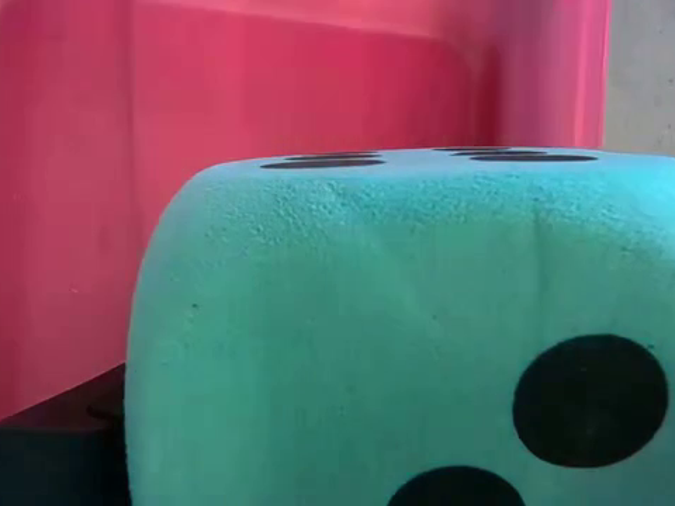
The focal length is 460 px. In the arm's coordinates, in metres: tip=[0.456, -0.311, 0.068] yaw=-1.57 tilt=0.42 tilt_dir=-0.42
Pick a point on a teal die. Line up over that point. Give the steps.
Teal die: pixel (450, 325)
Spot straight below the gripper: (425, 330)
Gap right in the picture ~ -0.013 m (measured parallel to the ground, though from here the point appears right of the landing spot)
Gap up in the picture ~ 0.009 m
Picture right, in the arm's axes = (cos(yaw), sin(yaw)) = (cos(-1.57), sin(-1.57)) = (0.001, -1.000)
Picture up, in the arm's axes = (-sin(yaw), cos(yaw)) = (1.000, 0.001)
Move = gap right * picture right + gap up * picture up = -0.013 * (0.001, -1.000) + 0.009 * (1.000, 0.001) = (0.009, 0.013) m
Target = tip + move = (0.456, -0.311) + (0.009, 0.013) = (0.465, -0.298) m
Distance to move = sqrt(0.009**2 + 0.013**2) = 0.016 m
Already lined up (within 0.02 m)? 0.016 < 0.02, so yes
